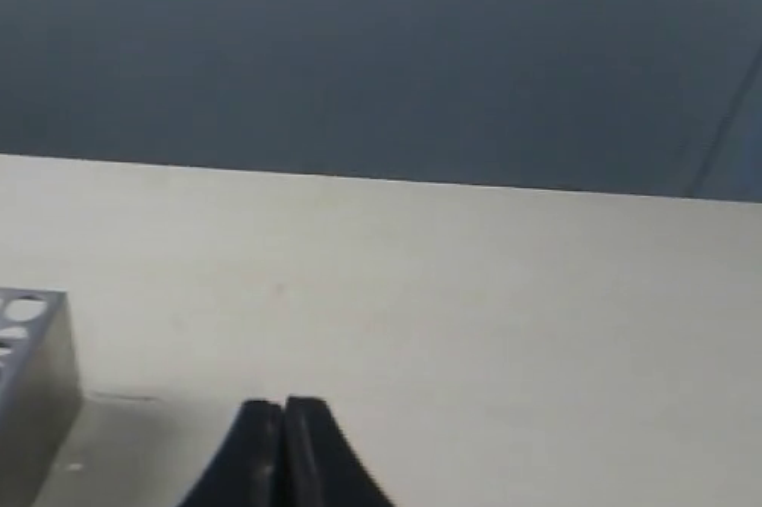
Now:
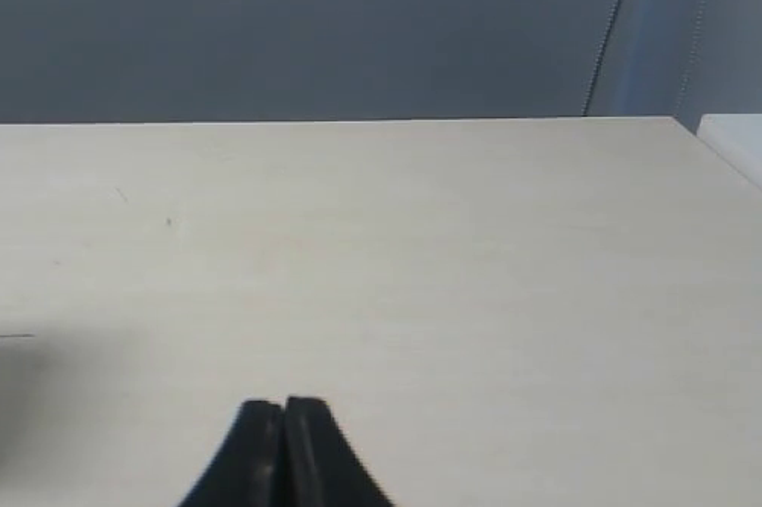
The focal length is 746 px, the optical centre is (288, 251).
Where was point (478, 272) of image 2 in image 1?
[570, 385]
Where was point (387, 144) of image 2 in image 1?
[491, 227]
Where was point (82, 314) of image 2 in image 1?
[197, 384]
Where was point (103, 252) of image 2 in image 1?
[218, 319]
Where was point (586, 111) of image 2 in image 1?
[694, 192]
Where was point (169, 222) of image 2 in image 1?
[278, 292]
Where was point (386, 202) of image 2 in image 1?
[485, 294]
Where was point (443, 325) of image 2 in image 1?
[531, 440]
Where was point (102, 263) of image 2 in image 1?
[216, 330]
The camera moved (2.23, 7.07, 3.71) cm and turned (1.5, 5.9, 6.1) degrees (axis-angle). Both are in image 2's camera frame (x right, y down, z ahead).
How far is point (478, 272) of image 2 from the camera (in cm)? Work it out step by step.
Same point in image 1: (570, 385)
Lens distortion: small
Without the rotation = (570, 385) rotated by (-1.5, -5.9, -6.1) degrees = (499, 375)
Shift in y = 375 - 272 = 103 px
Pixels from centre = 375 - 251 = 124 px
Depth = (focal length * move down - pixels from centre * move ahead) / shift = (746 * 7.07 - 124 * 3.71) / 103 = (5274.22 - 460.04) / 103 = 4814.18 / 103 = 46.7 cm
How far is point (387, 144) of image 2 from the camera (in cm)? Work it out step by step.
Same point in image 1: (491, 227)
Lens distortion: small
Without the rotation = (491, 227) rotated by (-1.5, -5.9, -6.1) degrees = (408, 230)
Shift in y = 230 - 144 = 86 px
Pixels from centre = 230 - 251 = -21 px
Depth = (focal length * move down - pixels from centre * move ahead) / shift = (746 * 7.07 - (-21) * 3.71) / 86 = (5274.22 - (-77.91)) / 86 = 5352.13 / 86 = 62.2 cm
